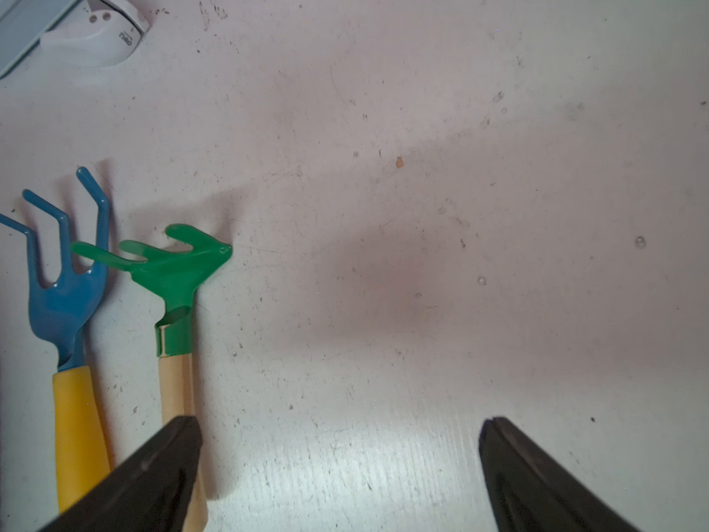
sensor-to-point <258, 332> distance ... 178 millimetres
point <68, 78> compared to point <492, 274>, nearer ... Point <492, 274>
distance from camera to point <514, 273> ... 162 millimetres
